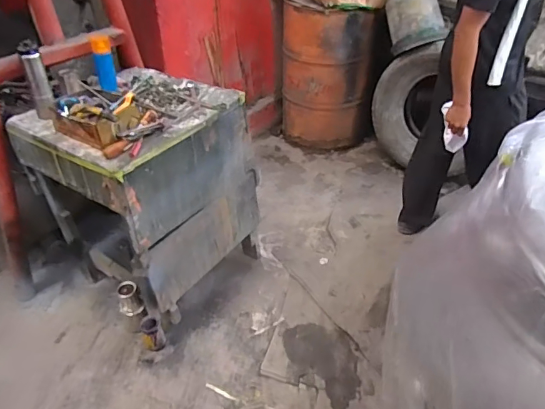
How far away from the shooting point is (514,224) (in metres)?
1.001

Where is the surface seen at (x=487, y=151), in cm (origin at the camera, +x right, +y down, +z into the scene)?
(89.1, -21.9, 188.2)

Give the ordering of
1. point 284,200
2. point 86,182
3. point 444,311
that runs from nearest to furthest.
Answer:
point 444,311
point 86,182
point 284,200

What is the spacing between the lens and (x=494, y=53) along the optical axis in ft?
5.512

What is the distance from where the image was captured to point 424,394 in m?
1.080

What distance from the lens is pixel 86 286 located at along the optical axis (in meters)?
2.129

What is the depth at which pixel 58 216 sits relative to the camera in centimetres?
191.7

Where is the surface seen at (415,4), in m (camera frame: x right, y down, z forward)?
(0.768, -1.077, 2.447)

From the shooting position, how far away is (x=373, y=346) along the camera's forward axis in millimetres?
1781

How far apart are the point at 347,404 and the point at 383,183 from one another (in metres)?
1.481

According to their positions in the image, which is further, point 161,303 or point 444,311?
point 161,303

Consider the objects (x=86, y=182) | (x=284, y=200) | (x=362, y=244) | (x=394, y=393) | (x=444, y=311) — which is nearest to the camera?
(x=444, y=311)

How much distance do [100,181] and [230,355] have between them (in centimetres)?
82.8

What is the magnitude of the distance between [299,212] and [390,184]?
62.7 cm

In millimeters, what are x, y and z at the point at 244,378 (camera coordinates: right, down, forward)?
(-104, 648, 1702)

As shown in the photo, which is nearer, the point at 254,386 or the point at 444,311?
the point at 444,311

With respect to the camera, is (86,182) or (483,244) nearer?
(483,244)

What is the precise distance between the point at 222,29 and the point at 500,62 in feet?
5.486

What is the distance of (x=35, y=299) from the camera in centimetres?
206.5

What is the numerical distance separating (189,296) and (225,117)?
826mm

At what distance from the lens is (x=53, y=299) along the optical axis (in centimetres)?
206.5

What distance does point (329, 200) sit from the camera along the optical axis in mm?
2659

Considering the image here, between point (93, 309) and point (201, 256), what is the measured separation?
0.609 m
